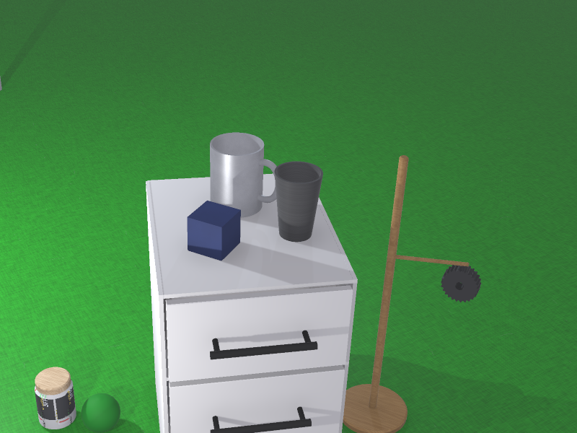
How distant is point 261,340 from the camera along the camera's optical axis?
1140 mm

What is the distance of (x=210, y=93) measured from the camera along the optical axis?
280.4 cm

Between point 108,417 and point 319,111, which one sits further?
point 319,111

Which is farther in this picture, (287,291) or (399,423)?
(399,423)

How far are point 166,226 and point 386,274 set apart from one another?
37.3 centimetres

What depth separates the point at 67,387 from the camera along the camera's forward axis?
4.665ft

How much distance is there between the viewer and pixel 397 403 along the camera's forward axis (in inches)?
60.08

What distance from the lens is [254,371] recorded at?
3.822 ft

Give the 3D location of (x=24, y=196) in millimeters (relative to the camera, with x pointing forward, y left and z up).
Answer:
(2148, 680, 51)

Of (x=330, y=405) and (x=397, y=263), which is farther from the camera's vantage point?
(x=397, y=263)

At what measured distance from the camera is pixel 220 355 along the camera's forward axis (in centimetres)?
109.3

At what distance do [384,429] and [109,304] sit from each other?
2.141ft

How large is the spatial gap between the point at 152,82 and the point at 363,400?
1.67 meters

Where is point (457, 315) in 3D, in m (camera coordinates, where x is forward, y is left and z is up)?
(1.790, -0.363, -0.211)

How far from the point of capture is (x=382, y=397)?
1538 mm

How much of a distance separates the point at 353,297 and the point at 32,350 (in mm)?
775

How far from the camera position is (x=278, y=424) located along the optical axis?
3.876 ft
